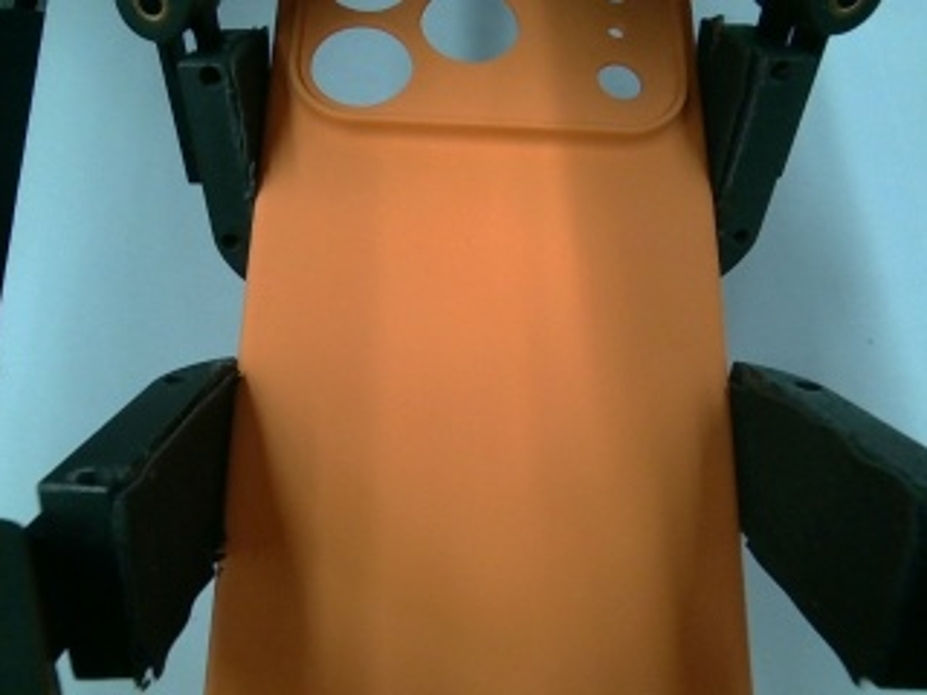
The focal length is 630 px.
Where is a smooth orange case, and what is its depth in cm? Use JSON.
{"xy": [482, 514], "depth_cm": 8.1}
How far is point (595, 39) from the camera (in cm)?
9.6
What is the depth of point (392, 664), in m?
0.076
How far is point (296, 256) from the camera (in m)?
0.089
